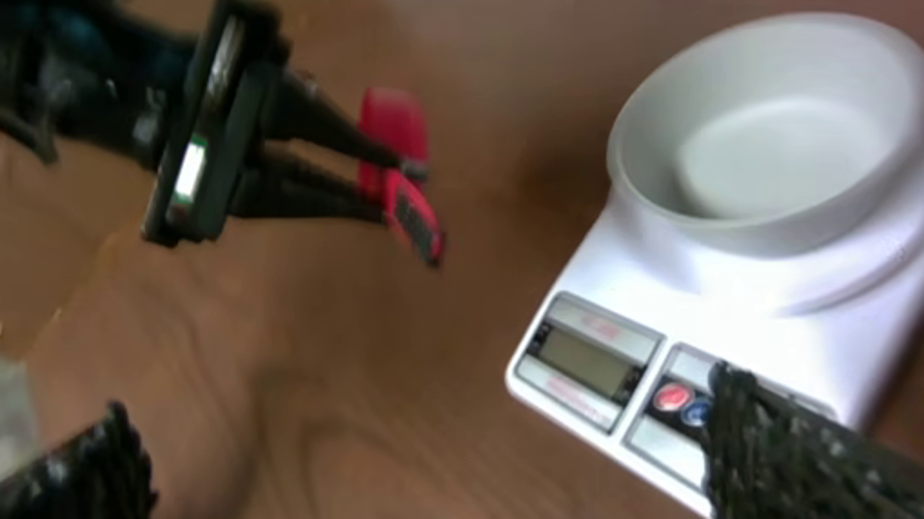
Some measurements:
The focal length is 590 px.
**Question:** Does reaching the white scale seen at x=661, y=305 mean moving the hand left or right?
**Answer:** right

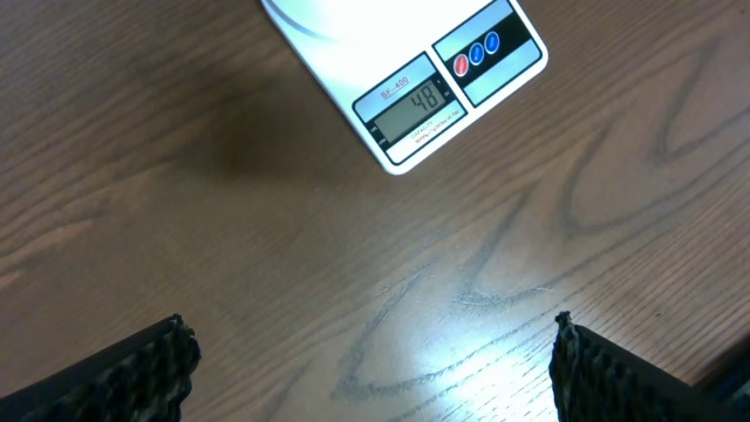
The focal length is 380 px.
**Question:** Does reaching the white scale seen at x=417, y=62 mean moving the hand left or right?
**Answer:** right

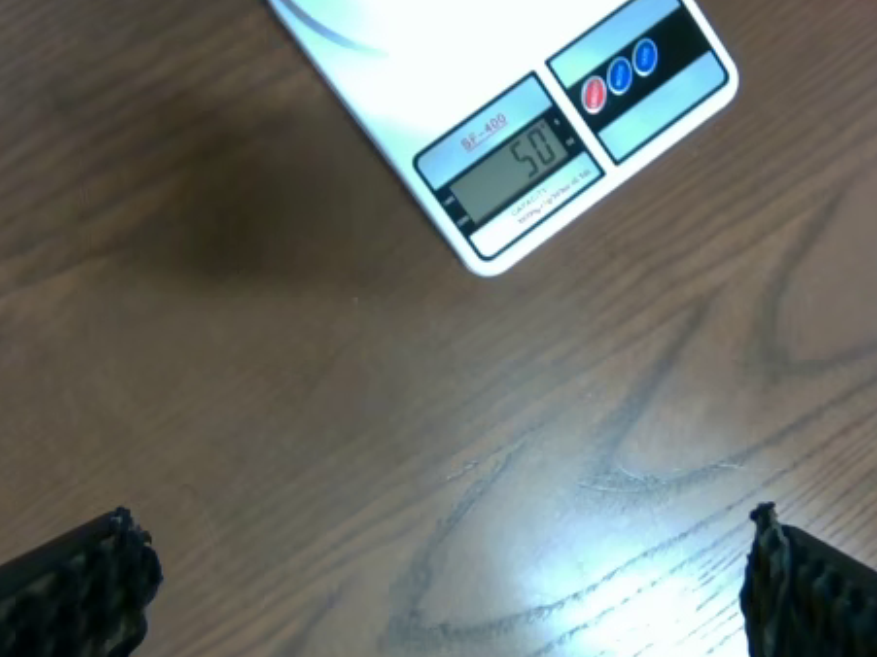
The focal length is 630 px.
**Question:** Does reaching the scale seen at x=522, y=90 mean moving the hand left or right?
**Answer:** right

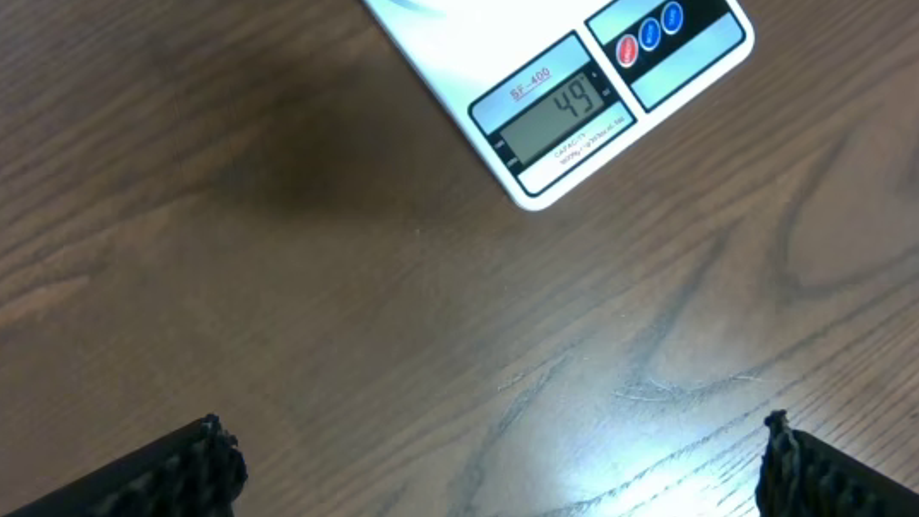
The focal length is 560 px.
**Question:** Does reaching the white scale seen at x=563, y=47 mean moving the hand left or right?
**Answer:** right

